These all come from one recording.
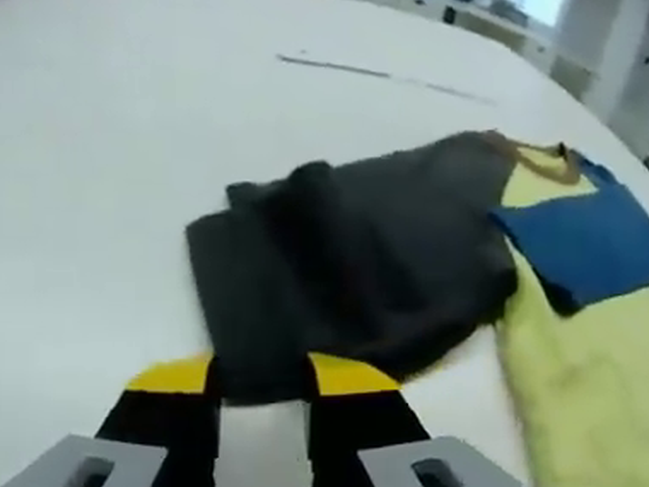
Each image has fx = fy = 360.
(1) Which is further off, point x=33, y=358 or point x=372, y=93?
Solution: Point x=372, y=93 is further.
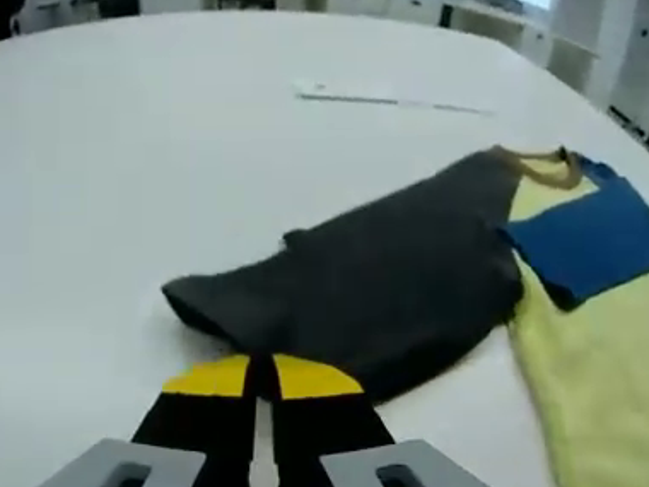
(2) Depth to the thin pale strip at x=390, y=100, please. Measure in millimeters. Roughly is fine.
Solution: About 428 millimetres.
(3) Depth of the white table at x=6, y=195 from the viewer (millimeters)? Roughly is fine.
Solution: Maybe 220 millimetres.
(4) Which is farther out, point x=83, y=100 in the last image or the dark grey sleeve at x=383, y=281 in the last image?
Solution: That would be point x=83, y=100 in the last image.
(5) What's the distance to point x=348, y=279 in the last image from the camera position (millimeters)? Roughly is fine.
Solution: Depth: 205 millimetres.
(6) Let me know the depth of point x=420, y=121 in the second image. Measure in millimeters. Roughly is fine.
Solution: Roughly 393 millimetres from the viewpoint.
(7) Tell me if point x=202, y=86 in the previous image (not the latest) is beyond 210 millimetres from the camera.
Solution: Yes.
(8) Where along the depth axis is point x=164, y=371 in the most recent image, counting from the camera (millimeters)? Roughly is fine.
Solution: It's 158 millimetres away.
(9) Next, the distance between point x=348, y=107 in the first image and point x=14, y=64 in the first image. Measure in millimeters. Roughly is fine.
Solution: Somewhere around 376 millimetres.
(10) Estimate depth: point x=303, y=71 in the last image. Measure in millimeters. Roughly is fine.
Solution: That's 471 millimetres.
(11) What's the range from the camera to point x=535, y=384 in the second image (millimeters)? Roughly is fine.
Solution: That's 172 millimetres.
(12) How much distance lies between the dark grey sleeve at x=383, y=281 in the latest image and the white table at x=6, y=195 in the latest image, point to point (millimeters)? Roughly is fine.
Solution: Best guess: 310 millimetres.
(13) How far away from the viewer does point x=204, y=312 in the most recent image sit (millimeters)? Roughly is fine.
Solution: The depth is 154 millimetres.
